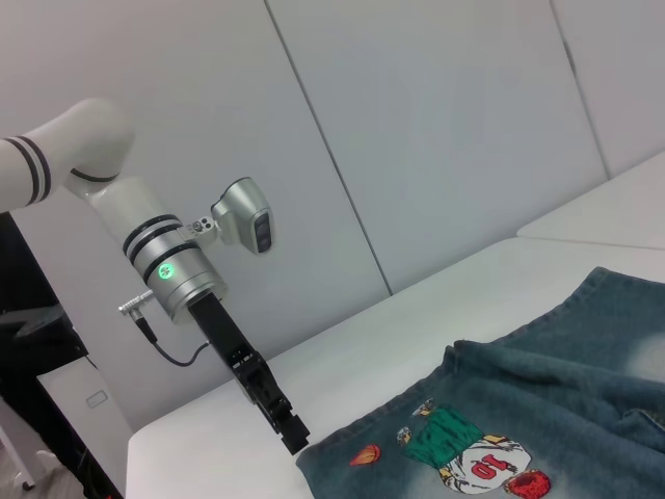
From where the picture was taken, the point at (176, 307) is about 48.9 centimetres away.
Measured from the camera, the point at (648, 398) is 38.9 centimetres away.
Comparing the point at (586, 314) with the point at (553, 448), the nearer to the camera is the point at (553, 448).
By my estimate, the point at (207, 357) is 84.1 centimetres from the camera.
By my estimate, the point at (569, 437) is 41.0 centimetres from the camera.
Straight-line distance, the point at (207, 357) to the point at (648, 398): 58.3 centimetres.
The real-world distance between the point at (135, 341) and the point at (586, 314) is approximately 54.4 centimetres.
